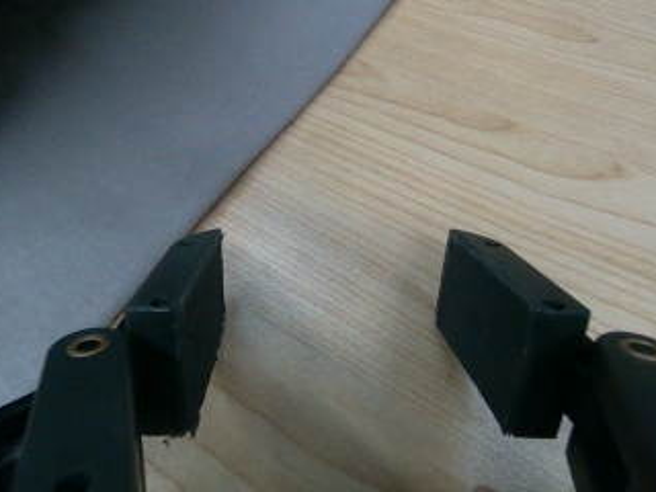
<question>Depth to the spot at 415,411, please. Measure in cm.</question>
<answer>10.0 centimetres</answer>
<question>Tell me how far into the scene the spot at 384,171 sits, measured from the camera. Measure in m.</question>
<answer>0.133 metres</answer>
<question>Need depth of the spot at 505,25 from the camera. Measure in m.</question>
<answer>0.172 metres</answer>
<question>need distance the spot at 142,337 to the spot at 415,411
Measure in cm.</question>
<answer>6.4 centimetres</answer>
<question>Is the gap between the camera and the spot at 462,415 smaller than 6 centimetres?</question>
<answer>no</answer>
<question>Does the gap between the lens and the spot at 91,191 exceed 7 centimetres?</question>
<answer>yes</answer>
